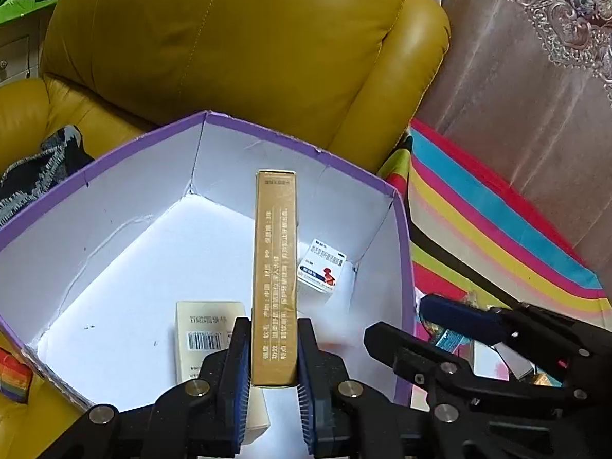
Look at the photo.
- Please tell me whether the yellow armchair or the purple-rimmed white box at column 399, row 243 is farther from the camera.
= yellow armchair
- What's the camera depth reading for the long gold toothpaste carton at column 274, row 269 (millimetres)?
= 110
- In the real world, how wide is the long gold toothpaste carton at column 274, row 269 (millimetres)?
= 15
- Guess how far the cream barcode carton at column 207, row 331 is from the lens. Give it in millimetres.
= 206
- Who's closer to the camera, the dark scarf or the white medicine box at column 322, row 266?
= white medicine box
